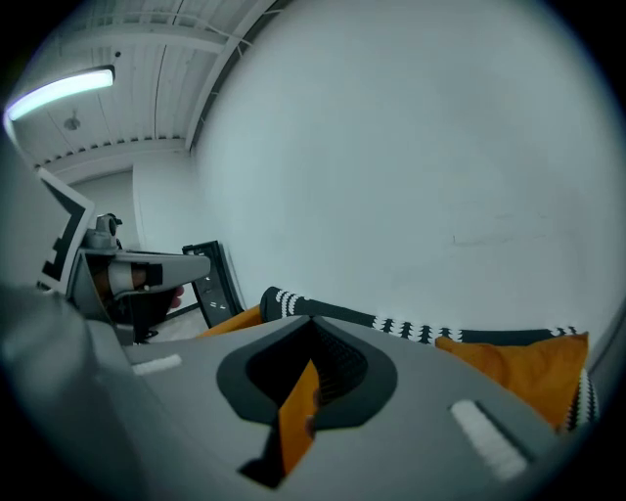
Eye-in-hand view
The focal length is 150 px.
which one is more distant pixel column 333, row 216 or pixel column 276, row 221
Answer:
Pixel column 276, row 221.
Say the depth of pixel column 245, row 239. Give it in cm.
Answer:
Around 111.4 cm.
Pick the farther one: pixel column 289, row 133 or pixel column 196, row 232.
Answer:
Pixel column 196, row 232.
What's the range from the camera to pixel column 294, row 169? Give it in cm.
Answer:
Around 62.6 cm.
